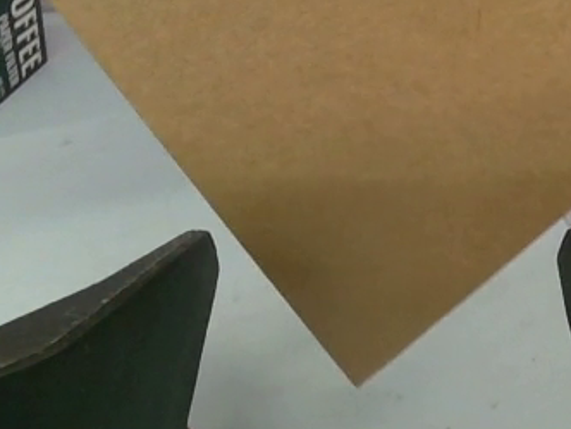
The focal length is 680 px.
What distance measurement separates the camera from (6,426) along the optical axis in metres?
0.075

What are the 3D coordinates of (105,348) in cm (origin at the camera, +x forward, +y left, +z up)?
(9.8, 2.4, -1.8)

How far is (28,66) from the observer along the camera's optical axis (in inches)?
25.47

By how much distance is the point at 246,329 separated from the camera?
560 mm

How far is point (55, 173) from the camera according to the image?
60.9cm

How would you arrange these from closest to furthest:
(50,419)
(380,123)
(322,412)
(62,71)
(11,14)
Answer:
(50,419) < (380,123) < (322,412) < (11,14) < (62,71)

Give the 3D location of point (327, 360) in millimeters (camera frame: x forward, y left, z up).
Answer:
(557, -35, -118)

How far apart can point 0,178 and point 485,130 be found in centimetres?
55.8

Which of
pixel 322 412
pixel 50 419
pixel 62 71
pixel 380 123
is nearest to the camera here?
pixel 50 419

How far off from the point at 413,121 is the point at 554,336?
1.873ft

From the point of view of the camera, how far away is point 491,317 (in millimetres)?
611

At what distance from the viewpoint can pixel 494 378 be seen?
22.71 inches

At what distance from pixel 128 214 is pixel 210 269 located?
464 millimetres

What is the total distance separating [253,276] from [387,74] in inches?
19.29

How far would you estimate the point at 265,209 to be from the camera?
0.121m

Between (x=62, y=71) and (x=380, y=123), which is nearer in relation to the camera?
(x=380, y=123)

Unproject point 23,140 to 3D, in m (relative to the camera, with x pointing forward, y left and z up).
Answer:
(0.621, 0.225, 0.066)

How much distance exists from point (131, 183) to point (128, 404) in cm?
52.5

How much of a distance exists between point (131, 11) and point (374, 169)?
0.047m

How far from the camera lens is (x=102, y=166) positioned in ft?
2.041

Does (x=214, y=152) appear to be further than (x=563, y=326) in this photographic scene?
No

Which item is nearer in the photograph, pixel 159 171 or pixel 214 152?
pixel 214 152

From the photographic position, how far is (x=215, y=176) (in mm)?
120
